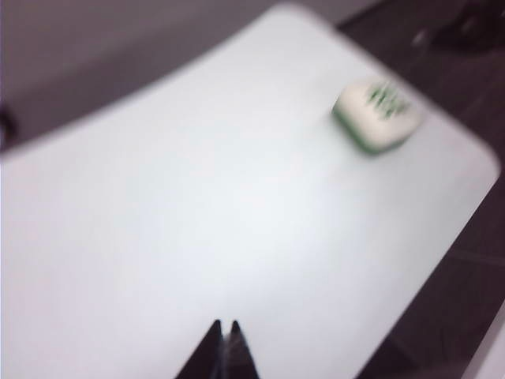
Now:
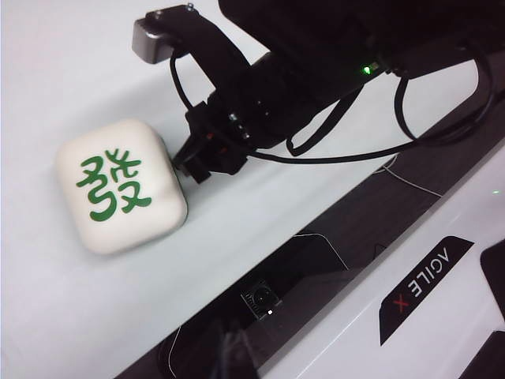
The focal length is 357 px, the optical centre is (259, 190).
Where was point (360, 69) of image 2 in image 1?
moved
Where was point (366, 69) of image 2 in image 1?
moved
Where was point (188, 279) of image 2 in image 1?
out of view
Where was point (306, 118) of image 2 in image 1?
moved
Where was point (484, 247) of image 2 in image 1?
out of view
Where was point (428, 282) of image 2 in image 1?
out of view
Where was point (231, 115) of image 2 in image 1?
moved
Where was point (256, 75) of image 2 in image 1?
moved
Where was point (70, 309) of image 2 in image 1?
out of view
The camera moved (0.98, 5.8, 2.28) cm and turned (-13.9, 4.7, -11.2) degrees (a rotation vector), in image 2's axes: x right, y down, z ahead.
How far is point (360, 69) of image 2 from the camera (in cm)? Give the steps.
Match in image 1: it moved, so can't triangulate
Depth by eye ≈ 20.8 cm
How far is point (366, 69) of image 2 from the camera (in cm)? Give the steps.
Match in image 1: it moved, so can't triangulate
Depth by eye ≈ 20.7 cm
